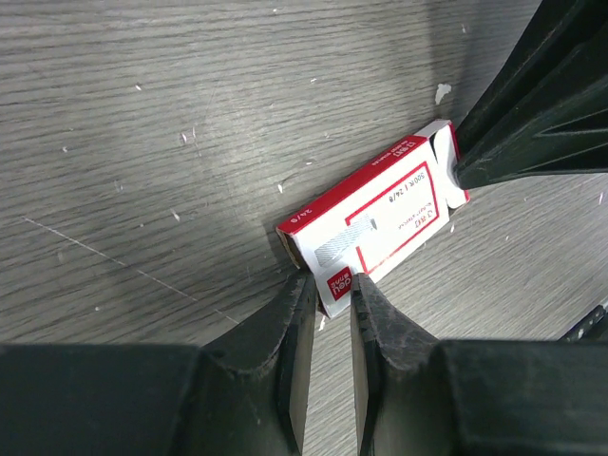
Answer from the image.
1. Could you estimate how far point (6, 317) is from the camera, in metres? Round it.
About 0.11m.
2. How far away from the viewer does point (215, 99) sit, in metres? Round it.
About 0.12m.
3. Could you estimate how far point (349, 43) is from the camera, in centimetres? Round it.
About 14cm.
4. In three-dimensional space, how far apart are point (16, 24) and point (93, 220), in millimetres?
About 47mm.
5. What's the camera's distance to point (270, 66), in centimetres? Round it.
About 13cm.
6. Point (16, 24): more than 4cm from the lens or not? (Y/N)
Y.
